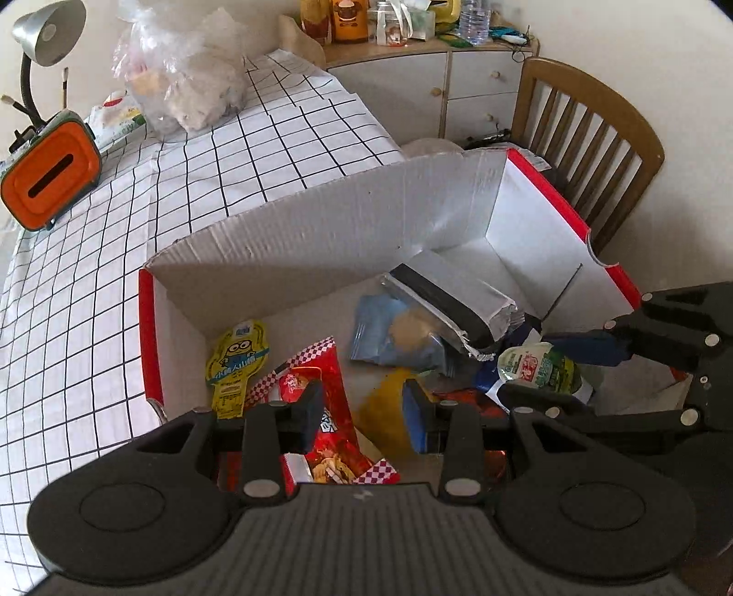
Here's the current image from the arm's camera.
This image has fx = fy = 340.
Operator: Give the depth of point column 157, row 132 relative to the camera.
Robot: about 466 millimetres
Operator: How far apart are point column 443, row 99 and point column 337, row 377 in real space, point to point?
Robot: about 773 millimetres
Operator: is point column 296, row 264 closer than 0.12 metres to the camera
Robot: no
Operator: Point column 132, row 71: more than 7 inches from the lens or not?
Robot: yes
